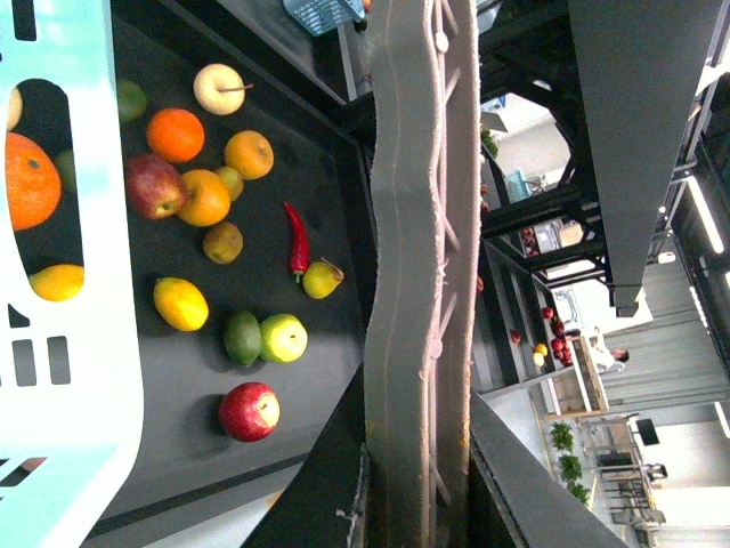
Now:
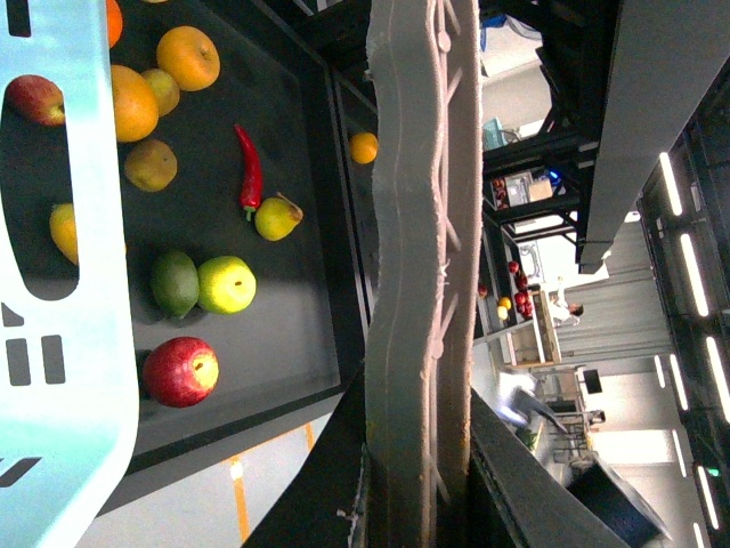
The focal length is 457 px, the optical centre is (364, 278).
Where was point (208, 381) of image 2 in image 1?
[271, 420]
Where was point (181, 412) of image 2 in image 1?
[251, 446]
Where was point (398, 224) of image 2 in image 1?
moved
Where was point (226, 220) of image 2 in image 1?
[280, 284]
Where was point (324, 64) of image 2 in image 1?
[356, 144]
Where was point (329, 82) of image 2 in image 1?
[361, 159]
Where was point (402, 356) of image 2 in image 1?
moved
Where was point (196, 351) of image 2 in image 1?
[262, 393]
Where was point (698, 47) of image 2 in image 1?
[654, 133]
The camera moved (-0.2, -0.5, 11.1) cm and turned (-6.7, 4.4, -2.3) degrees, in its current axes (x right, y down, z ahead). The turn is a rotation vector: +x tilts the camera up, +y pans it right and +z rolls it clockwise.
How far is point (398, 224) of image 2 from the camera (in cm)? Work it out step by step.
In image 1: it moved, so can't triangulate
Estimated depth ≈ 7.1 cm
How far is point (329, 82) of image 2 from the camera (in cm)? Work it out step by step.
In image 1: (361, 159)
Lens distortion: small
With the camera's turn undone = (361, 159) rotated by (6.7, -4.4, 2.3) degrees = (331, 99)
Disparity in y = 99 - 82 = 17 px
Pixels from centre = 99 - 278 = -179 px
Depth = (focal length * move down - pixels from centre * move ahead) / disparity = (457 * (-0.5) - (-179) * 11.1) / 17 = (-228.5 - (-1986.9)) / 17 = 1758.4 / 17 = 103.4 cm
